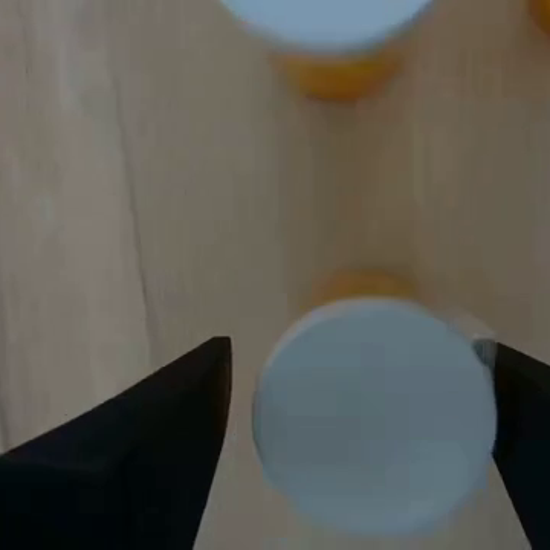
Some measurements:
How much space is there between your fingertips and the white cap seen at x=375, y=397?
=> Approximately 2.2 cm.
